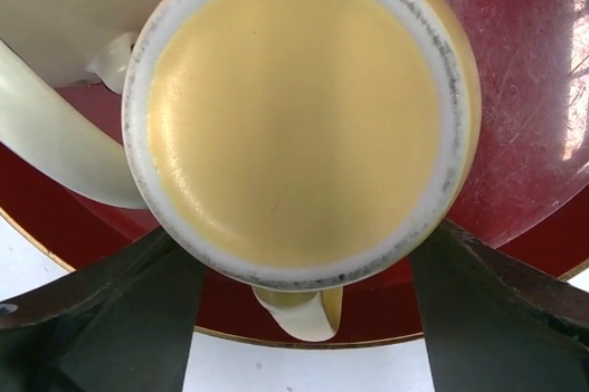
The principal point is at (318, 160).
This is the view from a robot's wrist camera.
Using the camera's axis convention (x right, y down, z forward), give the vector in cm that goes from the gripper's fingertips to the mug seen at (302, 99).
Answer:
(-0.1, -2.9, -6.6)
